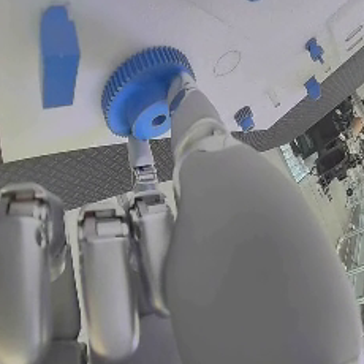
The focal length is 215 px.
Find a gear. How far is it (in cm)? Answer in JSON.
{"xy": [149, 89], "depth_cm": 11.3}
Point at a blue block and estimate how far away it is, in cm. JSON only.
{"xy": [61, 56], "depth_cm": 5.5}
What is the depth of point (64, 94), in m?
0.066
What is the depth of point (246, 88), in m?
0.203
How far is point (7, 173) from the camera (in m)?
0.124
